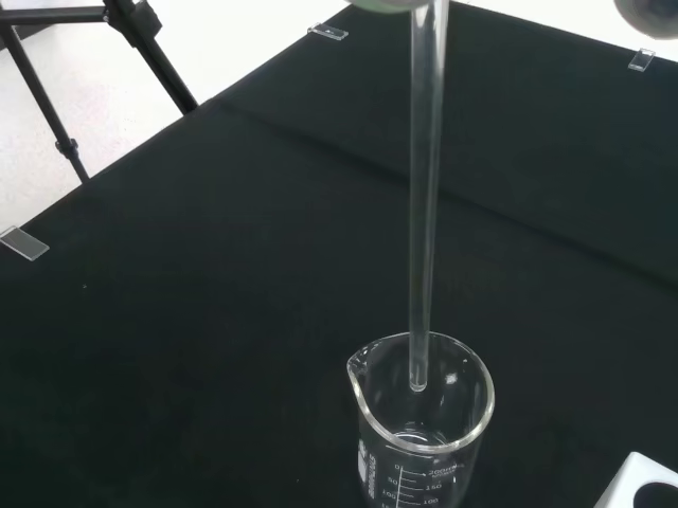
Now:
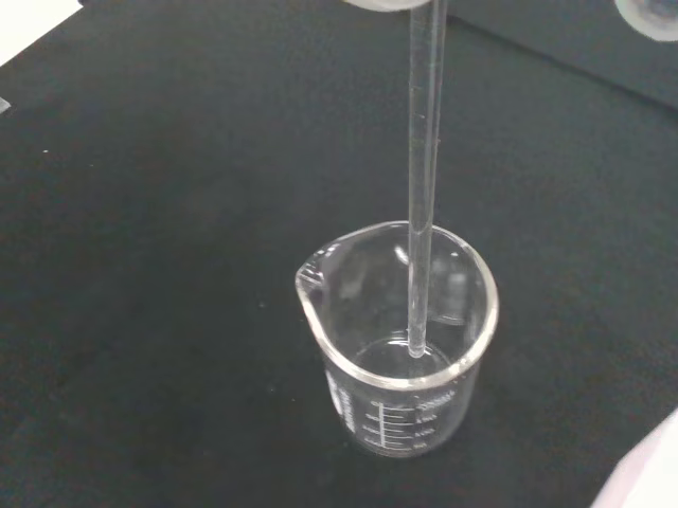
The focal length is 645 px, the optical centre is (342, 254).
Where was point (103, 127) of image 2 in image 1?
[136, 264]
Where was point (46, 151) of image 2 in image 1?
[85, 287]
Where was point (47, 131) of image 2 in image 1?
[87, 268]
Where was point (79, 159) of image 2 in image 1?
[118, 291]
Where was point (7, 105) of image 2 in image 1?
[47, 248]
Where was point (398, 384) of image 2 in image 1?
[420, 448]
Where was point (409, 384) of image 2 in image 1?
[428, 449]
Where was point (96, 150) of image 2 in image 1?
[133, 283]
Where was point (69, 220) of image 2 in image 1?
[113, 342]
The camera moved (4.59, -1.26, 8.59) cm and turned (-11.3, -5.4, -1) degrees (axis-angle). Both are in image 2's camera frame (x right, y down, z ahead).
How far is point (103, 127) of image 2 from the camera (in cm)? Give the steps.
Same point in image 1: (136, 264)
Lens distortion: small
With the camera's turn undone = (136, 264) rotated by (11.3, 5.4, 1) degrees = (199, 134)
Shift in x = 199 - 103 = 96 px
Pixels from centre = 199 - 342 = -143 px
Depth = (focal length · move right - pixels from centre · move ahead) / shift = (645 · 4.59 - (-143) · 8.59) / 96 = (2960.55 - (-1228.37)) / 96 = 4188.92 / 96 = 43.6 cm
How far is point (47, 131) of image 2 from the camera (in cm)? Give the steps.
Same point in image 1: (87, 268)
Lens distortion: small
With the camera's turn undone = (87, 268) rotated by (11.3, 5.4, 1) degrees = (153, 137)
Shift in x = 153 - 47 = 106 px
Pixels from centre = 153 - 342 = -189 px
Depth = (focal length · move right - pixels from centre · move ahead) / shift = (645 · 4.59 - (-189) · 8.59) / 106 = (2960.55 - (-1623.51)) / 106 = 4584.06 / 106 = 43.2 cm
